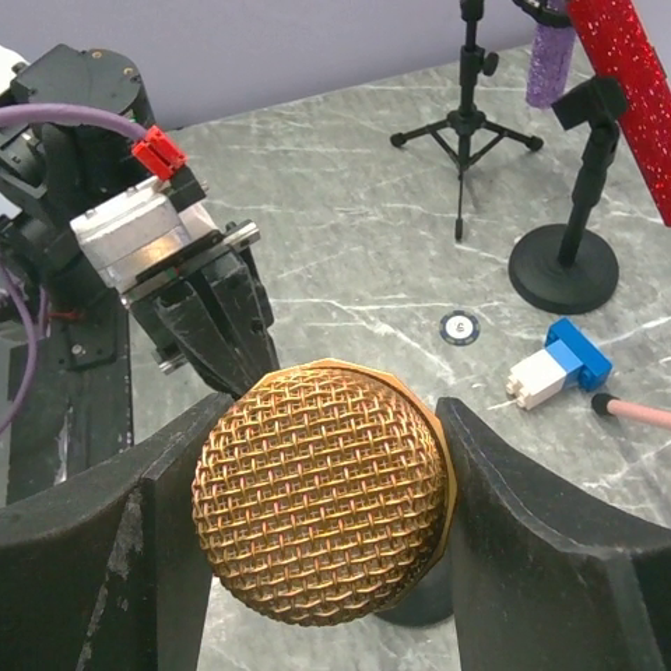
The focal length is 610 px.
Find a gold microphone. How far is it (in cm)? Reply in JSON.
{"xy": [322, 510], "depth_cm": 10.2}
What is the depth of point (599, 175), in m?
0.507
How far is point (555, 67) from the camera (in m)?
0.581
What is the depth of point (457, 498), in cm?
11.0
